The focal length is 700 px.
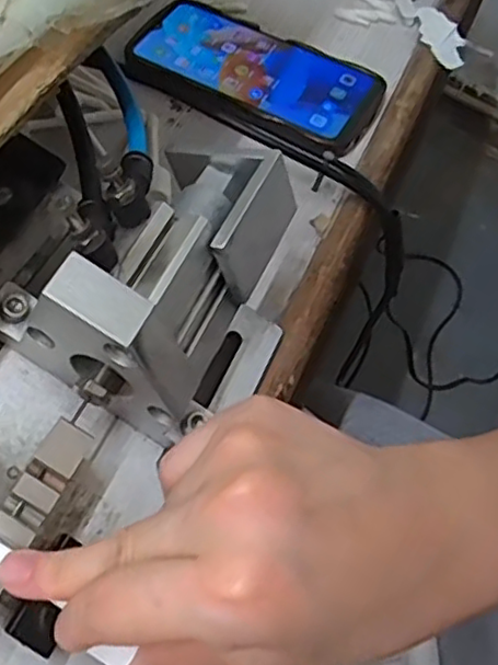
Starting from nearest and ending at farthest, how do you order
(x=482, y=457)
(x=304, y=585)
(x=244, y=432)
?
(x=304, y=585) < (x=244, y=432) < (x=482, y=457)

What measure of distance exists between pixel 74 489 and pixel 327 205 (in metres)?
0.22

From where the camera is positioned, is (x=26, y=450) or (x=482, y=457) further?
(x=26, y=450)

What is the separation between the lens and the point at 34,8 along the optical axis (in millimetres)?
241

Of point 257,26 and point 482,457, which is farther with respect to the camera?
point 257,26

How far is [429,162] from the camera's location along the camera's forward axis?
1.41m

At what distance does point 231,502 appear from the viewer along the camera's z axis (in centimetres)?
19.0

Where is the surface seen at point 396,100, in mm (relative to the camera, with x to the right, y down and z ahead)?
(98, -155, 462)

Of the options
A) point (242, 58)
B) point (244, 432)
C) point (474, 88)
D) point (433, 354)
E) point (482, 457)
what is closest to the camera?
point (244, 432)

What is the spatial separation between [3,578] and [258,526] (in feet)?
0.32

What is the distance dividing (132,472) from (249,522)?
12.5cm

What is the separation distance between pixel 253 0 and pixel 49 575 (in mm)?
436

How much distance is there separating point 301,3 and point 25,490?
42.6 cm

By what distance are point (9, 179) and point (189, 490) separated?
16.0 centimetres

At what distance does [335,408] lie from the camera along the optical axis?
0.62 meters

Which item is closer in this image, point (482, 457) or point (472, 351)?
point (482, 457)

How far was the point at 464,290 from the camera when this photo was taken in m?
1.35

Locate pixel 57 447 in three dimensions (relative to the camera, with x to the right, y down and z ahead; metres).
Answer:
(-0.078, 0.047, 0.287)

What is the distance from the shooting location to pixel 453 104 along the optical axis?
1.51 meters

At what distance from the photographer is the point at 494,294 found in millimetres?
1361

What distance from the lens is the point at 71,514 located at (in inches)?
11.16

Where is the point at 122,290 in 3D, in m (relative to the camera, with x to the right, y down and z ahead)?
(-0.045, -0.015, 0.248)

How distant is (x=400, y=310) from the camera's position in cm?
125.9
